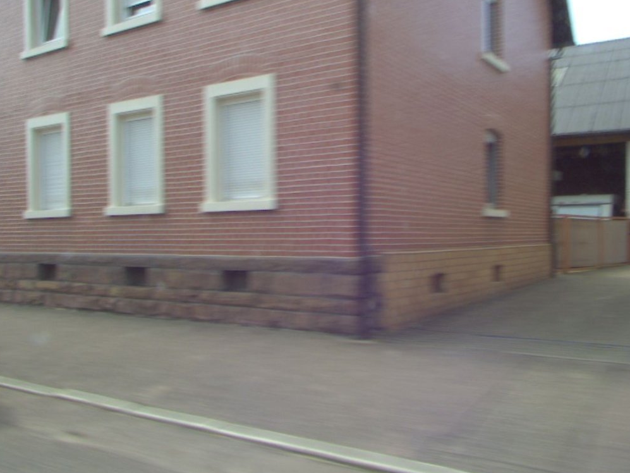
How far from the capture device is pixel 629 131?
20.1m

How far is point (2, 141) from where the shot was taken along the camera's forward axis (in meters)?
13.1

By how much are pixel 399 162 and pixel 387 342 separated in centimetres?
262

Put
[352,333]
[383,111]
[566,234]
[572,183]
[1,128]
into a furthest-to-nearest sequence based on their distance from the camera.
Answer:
1. [572,183]
2. [566,234]
3. [1,128]
4. [383,111]
5. [352,333]

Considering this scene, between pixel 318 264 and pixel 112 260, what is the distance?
4372 mm

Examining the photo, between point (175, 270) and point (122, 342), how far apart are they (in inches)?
79.2

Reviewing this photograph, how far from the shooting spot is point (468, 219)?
11.3 meters

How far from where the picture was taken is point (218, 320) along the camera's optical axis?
941 centimetres

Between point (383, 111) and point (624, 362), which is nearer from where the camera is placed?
point (624, 362)

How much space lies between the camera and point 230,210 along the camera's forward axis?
929cm

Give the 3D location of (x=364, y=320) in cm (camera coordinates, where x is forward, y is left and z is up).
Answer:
(813, -66, -106)

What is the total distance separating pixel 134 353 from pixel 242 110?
3.84 m

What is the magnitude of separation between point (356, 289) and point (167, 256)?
11.9 feet

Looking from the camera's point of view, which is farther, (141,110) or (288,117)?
(141,110)

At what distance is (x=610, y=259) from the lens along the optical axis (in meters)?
19.3

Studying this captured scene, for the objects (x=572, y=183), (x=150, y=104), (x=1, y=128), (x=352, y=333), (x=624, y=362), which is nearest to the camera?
(x=624, y=362)

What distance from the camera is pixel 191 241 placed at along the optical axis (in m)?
9.89

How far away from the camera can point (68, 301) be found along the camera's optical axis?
11.7 m

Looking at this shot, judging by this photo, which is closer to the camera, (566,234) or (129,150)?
(129,150)

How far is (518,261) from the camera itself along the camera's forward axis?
44.4 feet

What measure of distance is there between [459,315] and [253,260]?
3504 millimetres

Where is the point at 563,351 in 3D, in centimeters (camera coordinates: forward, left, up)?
(715, -293, -131)

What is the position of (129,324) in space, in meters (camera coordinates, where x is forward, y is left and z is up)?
(9.85, 2.89, -1.32)
